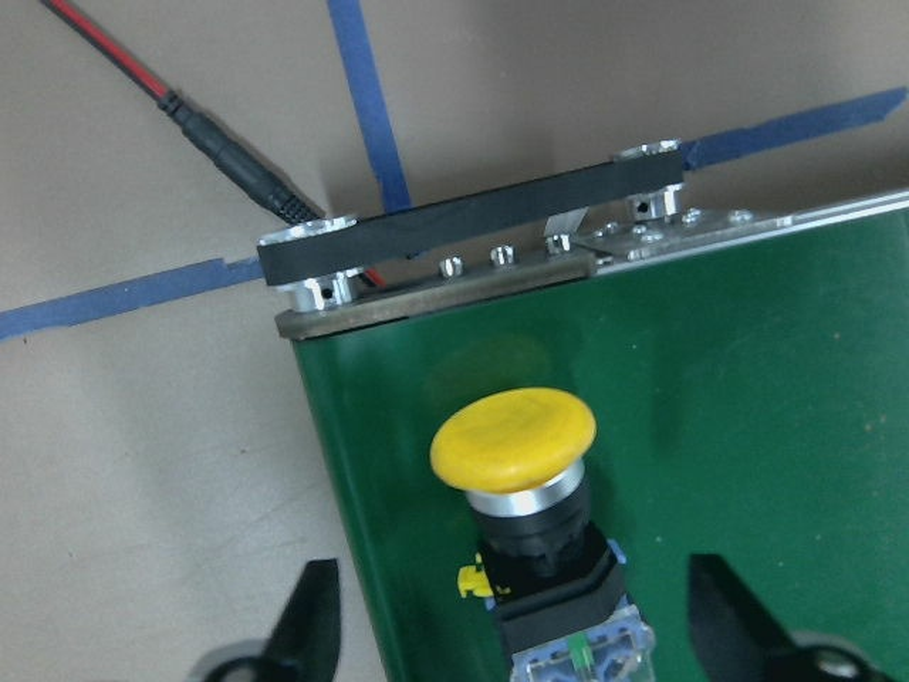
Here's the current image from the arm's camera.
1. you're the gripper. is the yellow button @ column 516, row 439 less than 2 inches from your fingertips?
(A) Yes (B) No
(A) Yes
